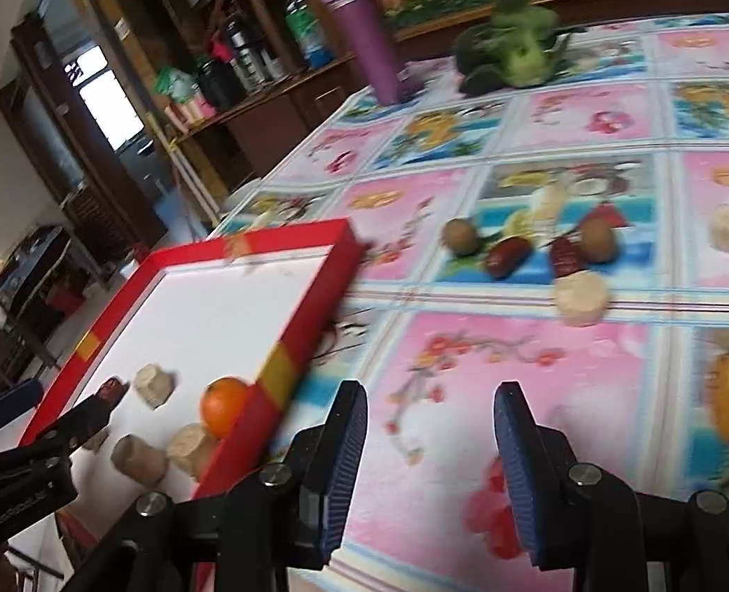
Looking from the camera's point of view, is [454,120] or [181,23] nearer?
[454,120]

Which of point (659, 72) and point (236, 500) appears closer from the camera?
point (236, 500)

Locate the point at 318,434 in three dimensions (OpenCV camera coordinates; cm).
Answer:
(-1.2, 3.3, 9.9)

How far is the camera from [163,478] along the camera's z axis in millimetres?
218

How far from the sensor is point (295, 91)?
4.733ft

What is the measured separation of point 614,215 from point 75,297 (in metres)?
4.337

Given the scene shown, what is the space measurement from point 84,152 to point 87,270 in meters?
1.031

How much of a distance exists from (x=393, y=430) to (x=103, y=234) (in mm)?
4288

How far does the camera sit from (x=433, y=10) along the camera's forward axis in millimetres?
1169

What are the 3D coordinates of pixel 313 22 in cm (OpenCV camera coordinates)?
(-21.9, -97.3, 132.3)

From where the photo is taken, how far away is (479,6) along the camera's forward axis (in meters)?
1.090

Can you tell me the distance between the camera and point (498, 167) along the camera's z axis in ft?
1.003

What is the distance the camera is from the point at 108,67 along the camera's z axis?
6.070 feet

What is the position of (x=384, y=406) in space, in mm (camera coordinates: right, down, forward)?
(9, 53, 201)

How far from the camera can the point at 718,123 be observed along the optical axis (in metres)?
0.221

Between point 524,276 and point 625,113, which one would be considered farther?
point 625,113

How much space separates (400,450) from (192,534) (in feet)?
0.392

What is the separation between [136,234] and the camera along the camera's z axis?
11.046 feet

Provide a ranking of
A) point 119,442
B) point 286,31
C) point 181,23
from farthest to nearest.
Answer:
point 181,23, point 286,31, point 119,442

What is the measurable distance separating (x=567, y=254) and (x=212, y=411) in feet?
0.632

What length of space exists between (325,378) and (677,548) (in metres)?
0.194

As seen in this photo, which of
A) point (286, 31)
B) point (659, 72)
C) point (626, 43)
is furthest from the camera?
point (286, 31)

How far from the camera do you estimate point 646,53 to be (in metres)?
0.353
